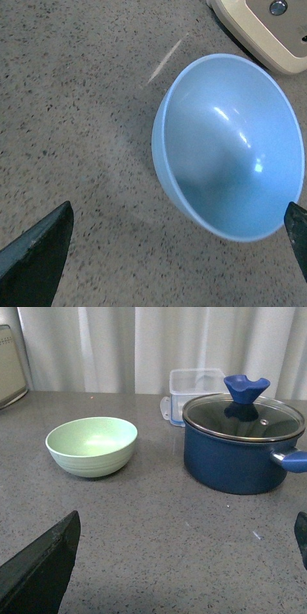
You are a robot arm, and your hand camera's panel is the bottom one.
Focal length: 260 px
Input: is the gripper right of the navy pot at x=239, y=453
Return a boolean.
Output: false
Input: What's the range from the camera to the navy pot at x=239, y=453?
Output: ~32.1cm
